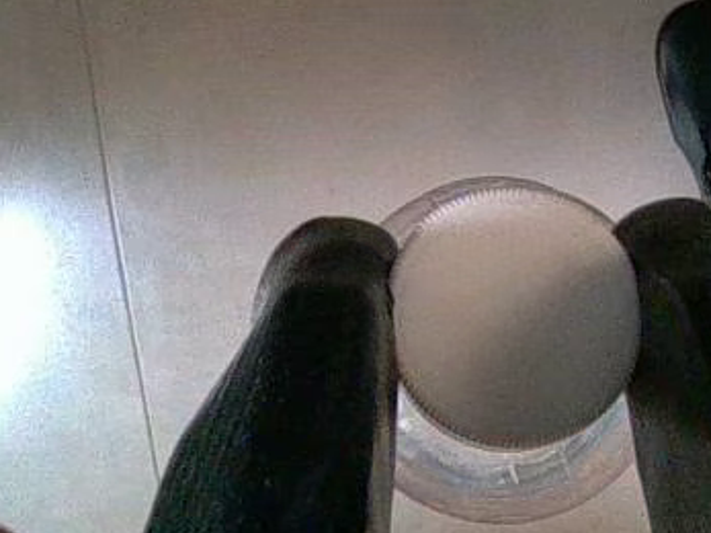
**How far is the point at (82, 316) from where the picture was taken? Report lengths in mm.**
802 mm

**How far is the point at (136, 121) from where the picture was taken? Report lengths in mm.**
746 mm

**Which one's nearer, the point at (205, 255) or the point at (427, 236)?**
the point at (427, 236)

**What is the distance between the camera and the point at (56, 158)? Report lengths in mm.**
764 mm

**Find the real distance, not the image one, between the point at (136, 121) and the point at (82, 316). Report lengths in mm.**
190 mm

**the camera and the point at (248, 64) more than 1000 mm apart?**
no

